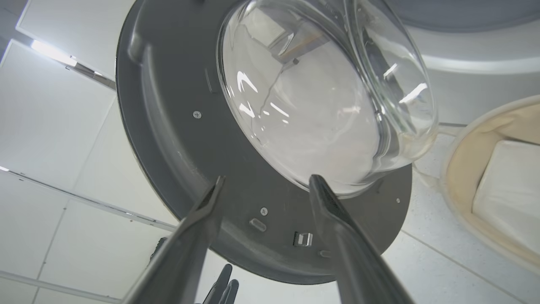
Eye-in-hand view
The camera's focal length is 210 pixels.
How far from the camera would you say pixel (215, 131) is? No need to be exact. ~20 cm
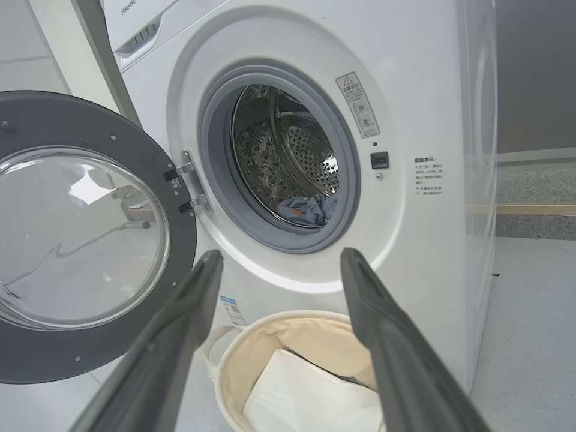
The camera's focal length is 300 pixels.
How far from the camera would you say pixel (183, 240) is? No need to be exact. ~63 cm
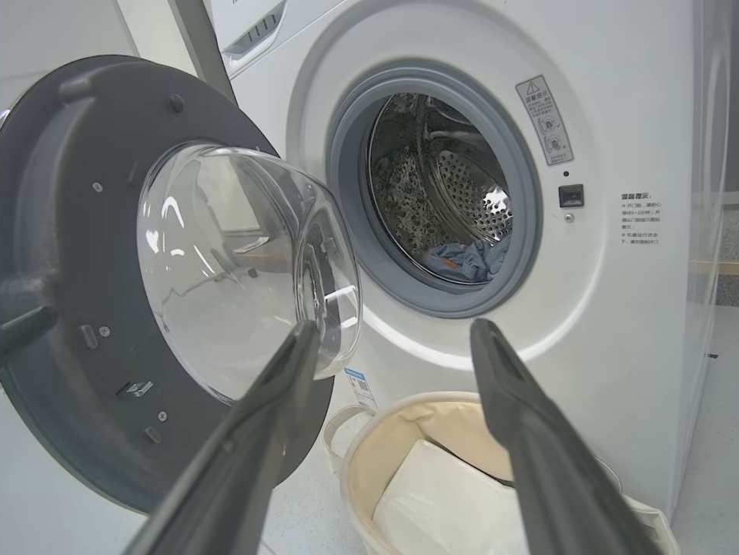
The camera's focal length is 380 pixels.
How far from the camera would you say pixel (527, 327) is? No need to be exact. ~47 cm
